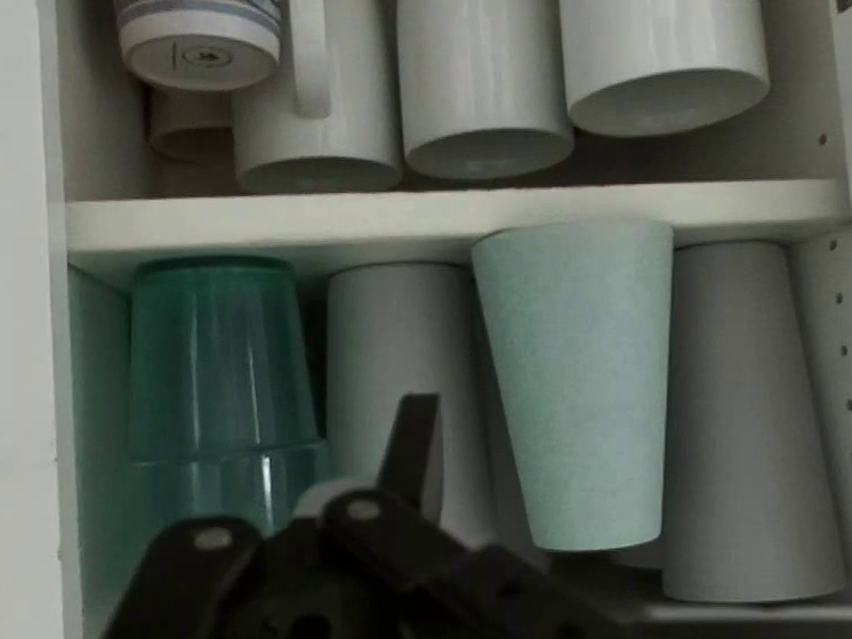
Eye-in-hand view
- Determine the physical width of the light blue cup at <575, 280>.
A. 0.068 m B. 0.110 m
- A
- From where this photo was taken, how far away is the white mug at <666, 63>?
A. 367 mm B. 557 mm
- A
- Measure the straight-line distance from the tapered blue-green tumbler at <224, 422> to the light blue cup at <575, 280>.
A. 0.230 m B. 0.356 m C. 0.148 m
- C
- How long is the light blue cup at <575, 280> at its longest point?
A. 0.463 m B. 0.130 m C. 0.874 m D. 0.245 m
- B
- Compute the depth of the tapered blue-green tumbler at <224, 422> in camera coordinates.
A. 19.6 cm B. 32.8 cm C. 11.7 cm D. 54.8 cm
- B
